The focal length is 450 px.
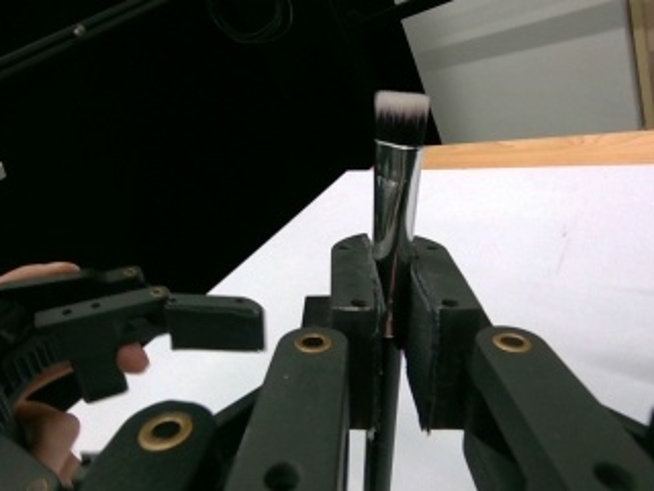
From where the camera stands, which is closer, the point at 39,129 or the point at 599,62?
the point at 39,129

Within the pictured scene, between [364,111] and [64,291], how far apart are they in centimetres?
149.6

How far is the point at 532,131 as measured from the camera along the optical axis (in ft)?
4.984

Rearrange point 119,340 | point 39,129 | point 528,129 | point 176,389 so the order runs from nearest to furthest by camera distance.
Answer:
point 119,340 → point 176,389 → point 39,129 → point 528,129

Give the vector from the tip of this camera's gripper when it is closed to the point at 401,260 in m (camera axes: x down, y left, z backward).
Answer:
(-0.003, -0.002, 0.018)

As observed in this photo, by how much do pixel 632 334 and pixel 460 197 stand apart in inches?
9.12

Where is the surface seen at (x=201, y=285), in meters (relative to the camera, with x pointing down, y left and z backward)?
(0.119, 0.372, -1.343)

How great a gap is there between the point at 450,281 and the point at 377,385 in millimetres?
25

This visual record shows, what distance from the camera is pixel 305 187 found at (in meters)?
1.575

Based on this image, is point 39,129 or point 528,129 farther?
point 528,129

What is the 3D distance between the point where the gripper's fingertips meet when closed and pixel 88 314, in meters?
0.124

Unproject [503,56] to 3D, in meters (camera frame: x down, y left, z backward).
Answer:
(-0.617, -0.579, -1.418)

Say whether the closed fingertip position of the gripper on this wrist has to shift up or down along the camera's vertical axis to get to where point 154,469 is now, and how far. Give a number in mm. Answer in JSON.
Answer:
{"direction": "down", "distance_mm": 19}

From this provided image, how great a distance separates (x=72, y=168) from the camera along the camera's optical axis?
1.089 metres

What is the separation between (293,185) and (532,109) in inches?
33.42

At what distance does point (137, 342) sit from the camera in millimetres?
187

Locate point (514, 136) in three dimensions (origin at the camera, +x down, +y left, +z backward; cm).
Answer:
(-39.5, -67.7, -157.0)

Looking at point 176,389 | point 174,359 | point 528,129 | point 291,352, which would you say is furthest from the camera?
point 528,129

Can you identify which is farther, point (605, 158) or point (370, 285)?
point (605, 158)

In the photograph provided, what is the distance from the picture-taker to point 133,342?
18.5cm

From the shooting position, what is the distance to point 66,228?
1094mm

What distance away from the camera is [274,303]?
452 millimetres

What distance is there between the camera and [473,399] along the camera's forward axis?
0.074 meters

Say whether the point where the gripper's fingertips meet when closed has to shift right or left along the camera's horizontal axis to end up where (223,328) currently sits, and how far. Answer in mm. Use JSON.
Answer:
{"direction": "left", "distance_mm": 57}

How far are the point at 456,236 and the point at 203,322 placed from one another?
0.276 m

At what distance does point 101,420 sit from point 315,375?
0.441 meters

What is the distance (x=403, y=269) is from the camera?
0.309 feet
